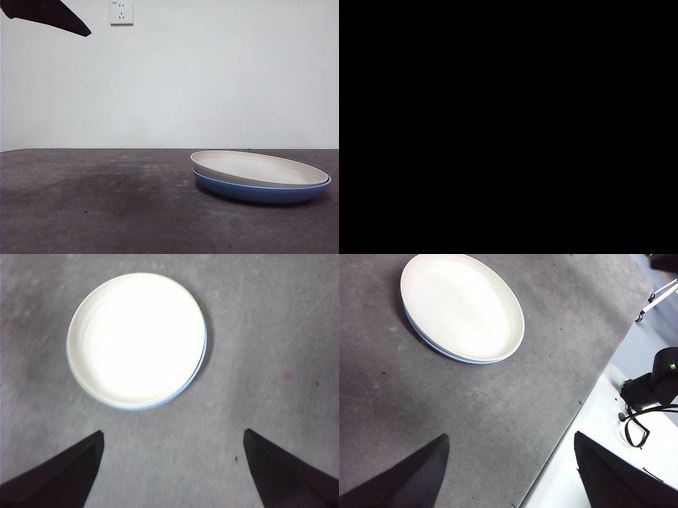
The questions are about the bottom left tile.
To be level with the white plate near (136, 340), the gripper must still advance twenty-seven centimetres.
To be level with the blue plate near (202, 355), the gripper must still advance twenty-two centimetres.
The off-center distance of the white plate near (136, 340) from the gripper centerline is six centimetres to the left.
